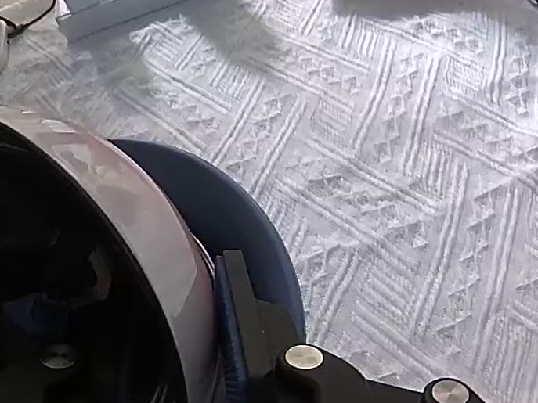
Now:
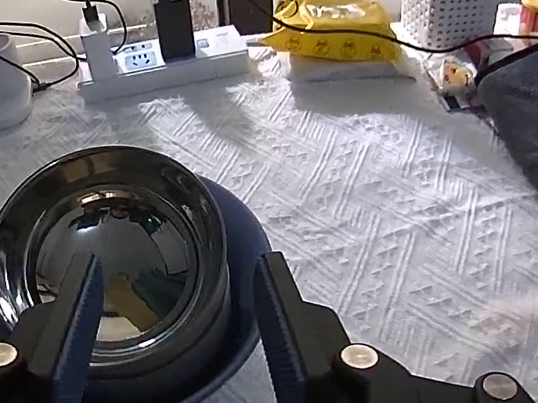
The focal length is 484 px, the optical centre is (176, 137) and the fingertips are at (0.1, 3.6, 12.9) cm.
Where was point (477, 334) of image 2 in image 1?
out of view
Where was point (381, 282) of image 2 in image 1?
[476, 275]
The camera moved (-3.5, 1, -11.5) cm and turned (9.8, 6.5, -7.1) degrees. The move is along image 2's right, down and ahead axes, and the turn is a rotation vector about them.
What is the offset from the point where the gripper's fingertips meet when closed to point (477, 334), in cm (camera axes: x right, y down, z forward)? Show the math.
Same point in image 1: out of view, so can't triangulate
Depth by eye ≈ 24.6 cm
Right of the camera ≈ 19.2 cm
Down from the camera ≈ 12.6 cm
Offset = (right, down, depth) - fingertips = (19.2, 12.6, 24.6) - (0.1, 3.6, 12.9) = (19.1, 9.0, 11.7) cm
Would the fingertips close on that exact spot? no
